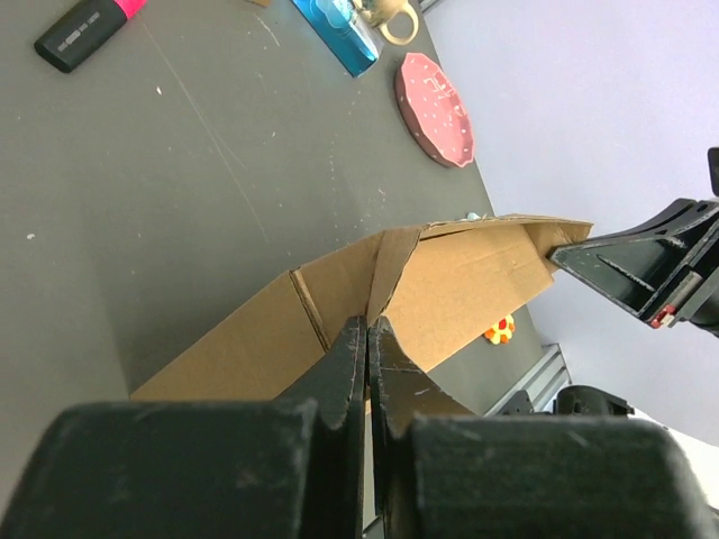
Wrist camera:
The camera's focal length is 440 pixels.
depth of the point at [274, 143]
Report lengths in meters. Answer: Estimated at 0.433 m.
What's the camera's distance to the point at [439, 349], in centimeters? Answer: I'd estimate 19.7 cm.
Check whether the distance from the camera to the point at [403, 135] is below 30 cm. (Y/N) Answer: N.
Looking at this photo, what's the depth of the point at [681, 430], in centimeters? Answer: I'd say 72.3 cm.
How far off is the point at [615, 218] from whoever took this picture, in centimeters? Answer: Depth: 72.4 cm.
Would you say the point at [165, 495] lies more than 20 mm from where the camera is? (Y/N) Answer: Y.
